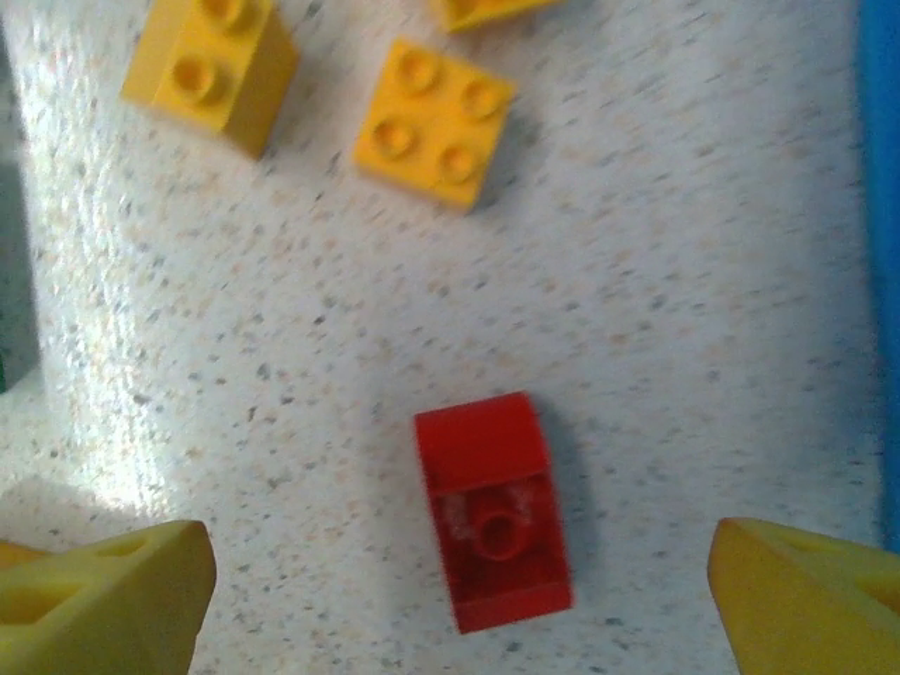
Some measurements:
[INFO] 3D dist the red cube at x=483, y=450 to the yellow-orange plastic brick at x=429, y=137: 7.8 cm.
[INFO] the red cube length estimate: 5.9 cm.
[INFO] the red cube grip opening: 3.1 cm.
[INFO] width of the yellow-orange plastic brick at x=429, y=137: 3.1 cm.
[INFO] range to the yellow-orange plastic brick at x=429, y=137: 13.1 cm.
